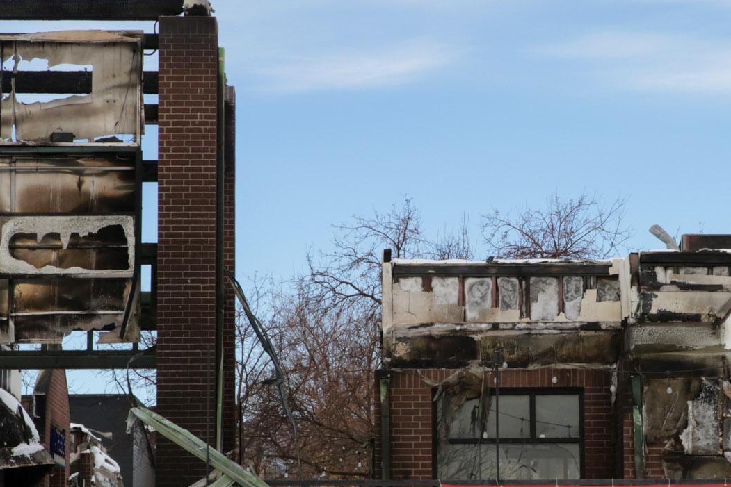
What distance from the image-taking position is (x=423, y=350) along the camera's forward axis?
19.1 meters

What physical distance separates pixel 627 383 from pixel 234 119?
6882 mm

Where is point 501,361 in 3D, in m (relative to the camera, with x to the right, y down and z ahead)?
(1.89, 1.65, 19.00)

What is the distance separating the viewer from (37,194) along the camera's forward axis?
1797 cm

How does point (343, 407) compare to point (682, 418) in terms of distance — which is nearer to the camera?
point (682, 418)

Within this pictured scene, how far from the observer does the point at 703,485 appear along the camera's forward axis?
15.6 m

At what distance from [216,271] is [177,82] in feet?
8.19

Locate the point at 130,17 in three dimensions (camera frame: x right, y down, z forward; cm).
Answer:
(-306, -294, 1811)

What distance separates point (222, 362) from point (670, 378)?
6.09 m

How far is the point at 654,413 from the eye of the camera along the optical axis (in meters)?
18.6

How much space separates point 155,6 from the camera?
18070mm

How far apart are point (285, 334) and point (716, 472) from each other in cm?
2571

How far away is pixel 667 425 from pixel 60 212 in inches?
339

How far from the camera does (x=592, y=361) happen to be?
1913cm

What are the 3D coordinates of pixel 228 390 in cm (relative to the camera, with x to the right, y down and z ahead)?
(-196, 210, 1957)

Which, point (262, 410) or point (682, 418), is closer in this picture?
point (682, 418)

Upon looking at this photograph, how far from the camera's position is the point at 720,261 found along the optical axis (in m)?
18.7

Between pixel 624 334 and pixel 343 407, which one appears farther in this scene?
pixel 343 407

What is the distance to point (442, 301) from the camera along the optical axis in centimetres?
1921

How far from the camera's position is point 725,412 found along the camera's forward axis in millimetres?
18554

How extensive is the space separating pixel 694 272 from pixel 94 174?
819cm
